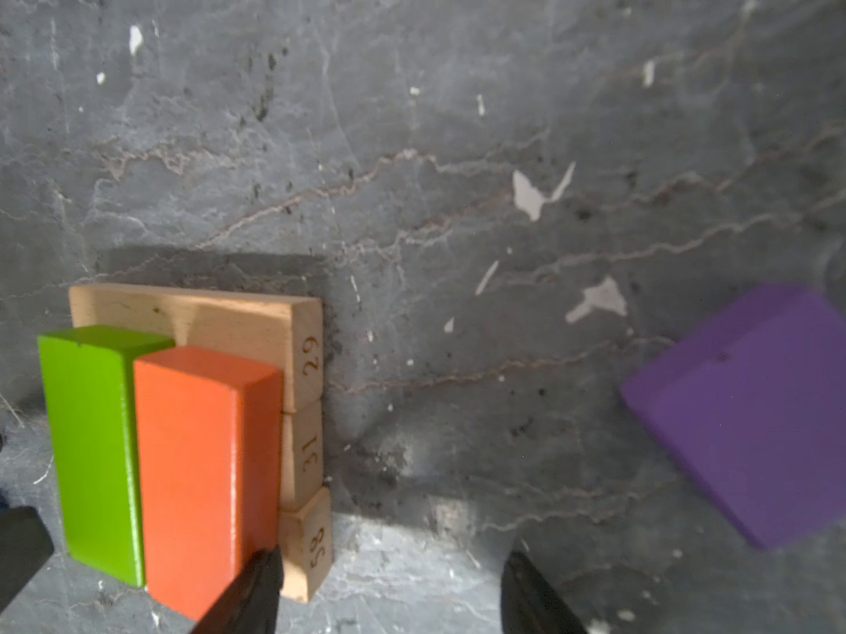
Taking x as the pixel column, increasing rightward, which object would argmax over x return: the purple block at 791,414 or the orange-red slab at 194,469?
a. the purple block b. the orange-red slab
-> a.
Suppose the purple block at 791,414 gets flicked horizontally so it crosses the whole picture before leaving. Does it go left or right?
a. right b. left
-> b.
